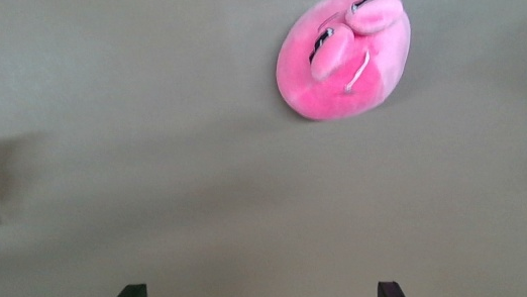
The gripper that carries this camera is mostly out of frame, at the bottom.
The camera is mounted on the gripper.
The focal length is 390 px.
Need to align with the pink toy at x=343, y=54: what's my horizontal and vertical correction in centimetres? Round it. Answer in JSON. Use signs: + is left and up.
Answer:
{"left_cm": -7, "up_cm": 13}
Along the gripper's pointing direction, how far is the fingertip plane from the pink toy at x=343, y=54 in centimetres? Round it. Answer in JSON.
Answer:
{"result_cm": 28}
